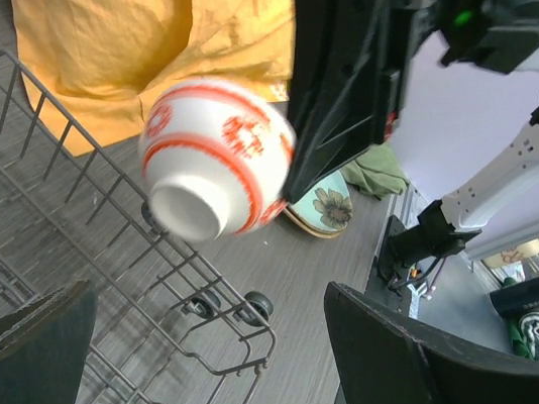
Holding the camera still, in which sideways direction must the dish rack @ (x=8, y=218) be moved to be centred in the image?
=> Right
In terms of the image's left and right, which way does the dish rack @ (x=8, y=218) go to reach the cup?
=> Right
To get to the dish rack @ (x=8, y=218), which way along the depth axis does the cup move, closer to the camera or farther from it?
=> Farther
Which direction in the image, down or up, should the cup be moved toward the dish rack @ (x=8, y=218)?
=> Down
